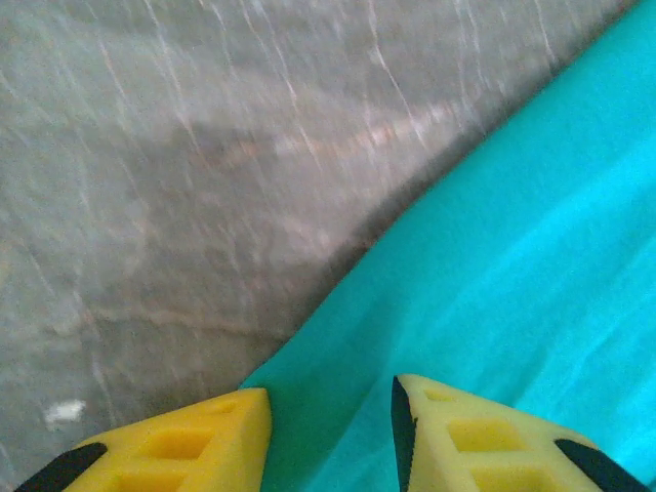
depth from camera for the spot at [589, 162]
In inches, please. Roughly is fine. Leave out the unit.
4
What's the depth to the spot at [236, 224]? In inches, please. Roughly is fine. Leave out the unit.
3
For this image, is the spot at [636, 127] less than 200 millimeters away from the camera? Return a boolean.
true
